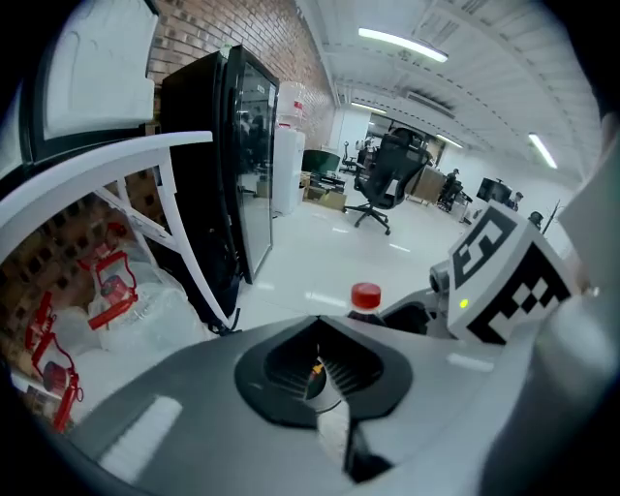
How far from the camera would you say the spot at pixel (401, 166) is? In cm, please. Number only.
112.1

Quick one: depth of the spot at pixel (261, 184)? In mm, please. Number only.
666

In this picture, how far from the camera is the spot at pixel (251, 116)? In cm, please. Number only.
41.0

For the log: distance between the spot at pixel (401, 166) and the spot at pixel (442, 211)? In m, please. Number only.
4.181

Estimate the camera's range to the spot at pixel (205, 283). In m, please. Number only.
0.392

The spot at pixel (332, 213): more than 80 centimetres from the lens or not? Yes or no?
yes

